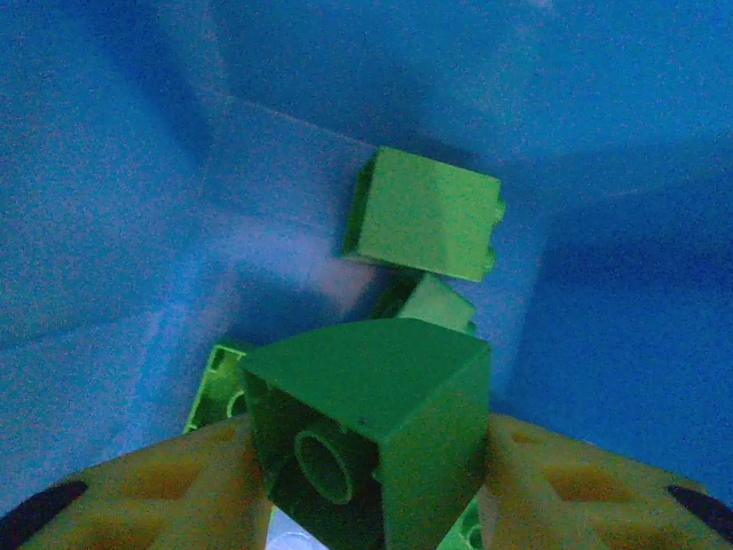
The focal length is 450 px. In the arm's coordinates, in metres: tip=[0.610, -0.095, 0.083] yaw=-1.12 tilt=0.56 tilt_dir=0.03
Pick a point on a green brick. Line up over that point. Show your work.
Green brick: at (378, 425)
Going straight down, the gripper lands at: (372, 438)
Error right in the picture: about -0.008 m
Error up in the picture: about 0.013 m
Picture right, in the arm's axes = (cos(yaw), sin(yaw)) = (cos(-1.12), sin(-1.12)) = (0.436, -0.900)
Picture up, in the arm's axes = (-sin(yaw), cos(yaw)) = (0.900, 0.436)
Move = error right * picture right + error up * picture up = -0.008 * (0.436, -0.900) + 0.013 * (0.900, 0.436) = (0.008, 0.013) m
New position = tip + move = (0.610, -0.095) + (0.008, 0.013) = (0.618, -0.082) m
Distance to move = sqrt(0.008^2 + 0.013^2) = 0.015 m
Already lined up (within 0.02 m)? 0.015 < 0.02, so yes
